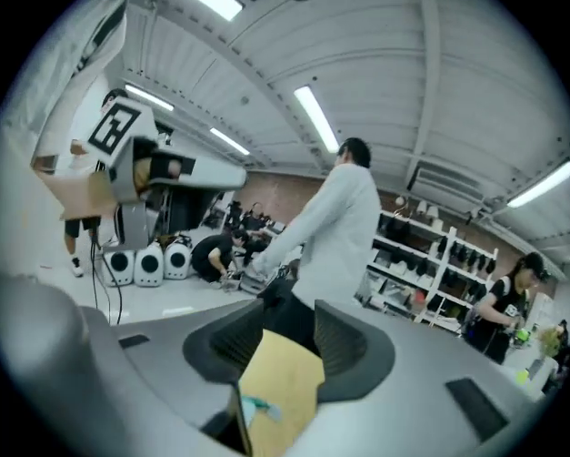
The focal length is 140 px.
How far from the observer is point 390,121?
1.342m

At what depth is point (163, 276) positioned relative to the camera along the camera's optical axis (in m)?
1.242

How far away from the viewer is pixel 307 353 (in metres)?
0.358

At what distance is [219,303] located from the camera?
4.519 feet

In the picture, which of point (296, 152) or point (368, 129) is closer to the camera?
point (368, 129)

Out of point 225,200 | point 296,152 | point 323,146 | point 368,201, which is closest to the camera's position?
point 368,201

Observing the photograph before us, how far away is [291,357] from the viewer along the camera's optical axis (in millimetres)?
329

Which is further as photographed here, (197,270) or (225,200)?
(225,200)

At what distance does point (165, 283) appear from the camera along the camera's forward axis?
1.215 meters

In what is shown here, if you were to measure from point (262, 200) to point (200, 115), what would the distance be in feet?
10.024

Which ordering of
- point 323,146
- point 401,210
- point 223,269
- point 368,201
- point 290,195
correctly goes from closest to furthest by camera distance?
point 368,201, point 223,269, point 401,210, point 323,146, point 290,195

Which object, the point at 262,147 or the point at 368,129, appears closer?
the point at 368,129

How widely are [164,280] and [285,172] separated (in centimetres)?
401.9

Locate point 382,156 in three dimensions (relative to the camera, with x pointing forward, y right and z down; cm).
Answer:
(209.8, 182.0, -137.6)

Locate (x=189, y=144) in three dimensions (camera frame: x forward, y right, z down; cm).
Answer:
(375.7, -325.8, -288.6)

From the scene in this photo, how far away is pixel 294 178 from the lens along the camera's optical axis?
4043 millimetres

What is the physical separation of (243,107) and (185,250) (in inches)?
112.96

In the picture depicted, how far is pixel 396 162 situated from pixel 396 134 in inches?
27.99

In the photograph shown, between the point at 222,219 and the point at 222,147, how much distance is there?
8.773ft

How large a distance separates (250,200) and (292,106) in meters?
3.514

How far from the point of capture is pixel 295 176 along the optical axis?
4.028 m

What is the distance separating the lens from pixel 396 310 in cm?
160.7

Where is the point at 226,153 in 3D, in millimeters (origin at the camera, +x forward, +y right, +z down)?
(4441, -2106, -2720)
